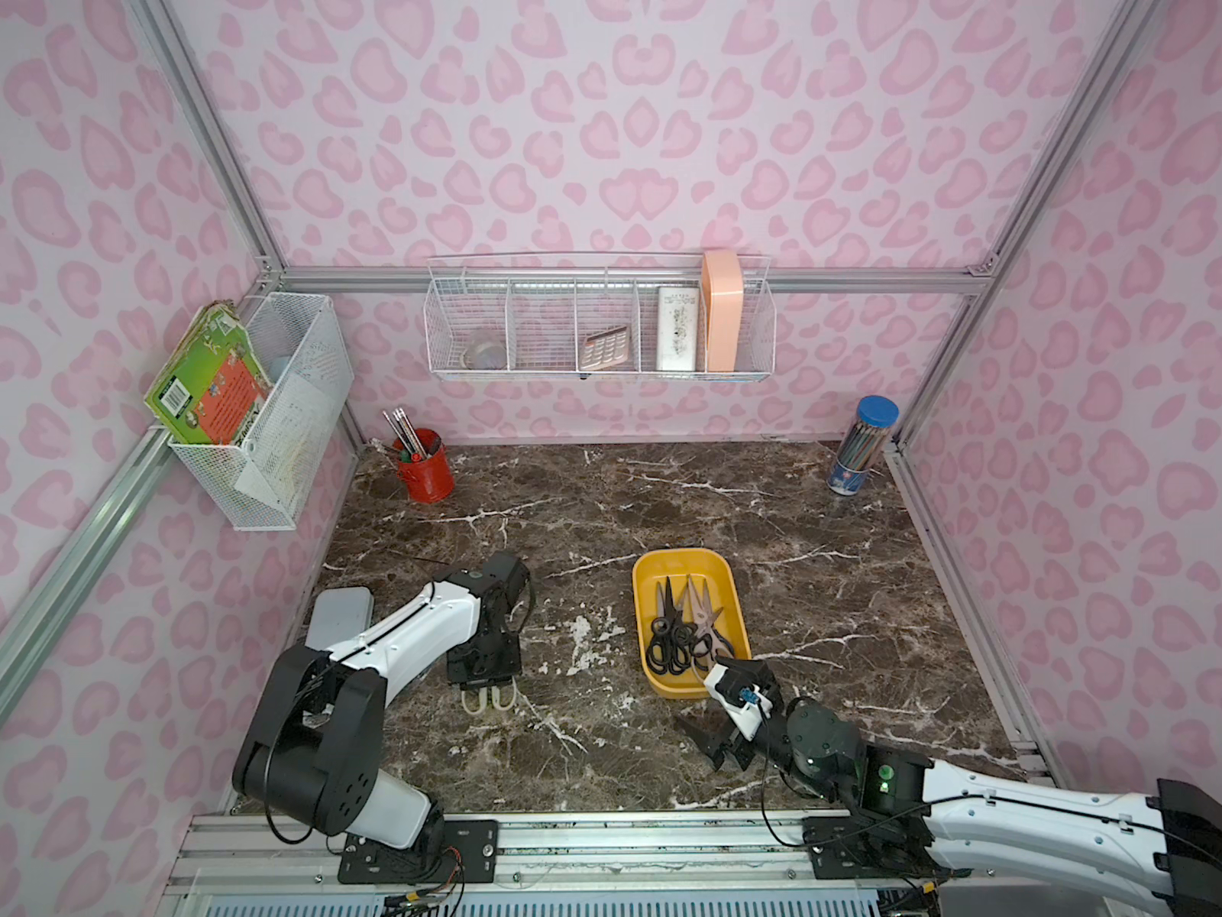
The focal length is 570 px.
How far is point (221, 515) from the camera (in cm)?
79.1
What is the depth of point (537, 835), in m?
0.774
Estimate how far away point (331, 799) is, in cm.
43.2
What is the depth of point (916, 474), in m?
1.232
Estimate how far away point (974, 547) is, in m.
1.063
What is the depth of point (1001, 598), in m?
0.998
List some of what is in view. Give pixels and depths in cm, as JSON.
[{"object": "all black scissors", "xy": [672, 636], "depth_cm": 91.6}, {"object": "white card on shelf", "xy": [677, 306], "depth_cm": 93.2}, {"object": "white paper in basket", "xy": [290, 422], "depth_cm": 87.1}, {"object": "red pen bucket", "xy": [430, 480], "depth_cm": 115.2}, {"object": "pink box on shelf", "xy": [723, 290], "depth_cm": 83.0}, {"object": "small calculator on shelf", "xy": [605, 348], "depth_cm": 96.2}]
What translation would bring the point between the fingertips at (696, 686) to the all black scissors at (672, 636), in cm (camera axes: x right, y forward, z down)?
-1.6, 13.9, -3.3
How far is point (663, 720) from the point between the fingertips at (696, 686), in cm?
12.3
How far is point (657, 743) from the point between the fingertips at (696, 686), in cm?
13.3
